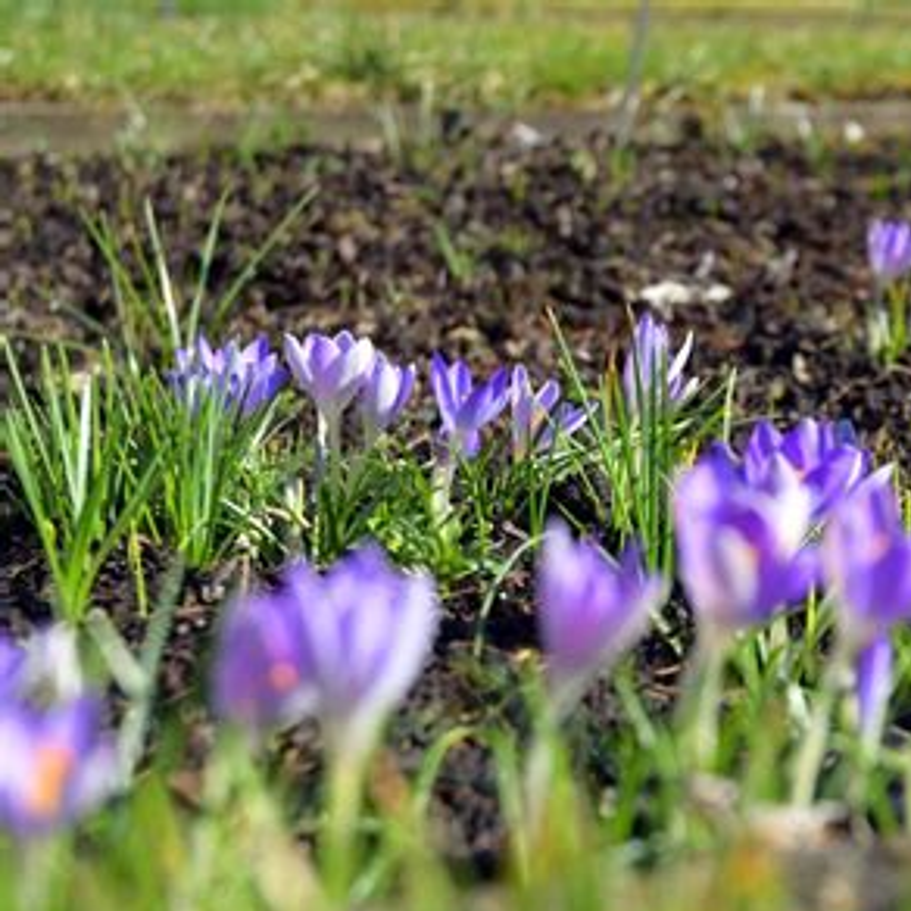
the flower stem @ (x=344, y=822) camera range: 85.8 cm.
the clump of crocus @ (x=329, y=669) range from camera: 86.3 cm.
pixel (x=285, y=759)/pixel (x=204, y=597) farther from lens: Pixel (x=204, y=597).
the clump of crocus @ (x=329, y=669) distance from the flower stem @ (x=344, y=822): 4.0 cm.
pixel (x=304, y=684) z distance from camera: 86.9 cm.
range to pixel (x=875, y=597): 91.7 cm.
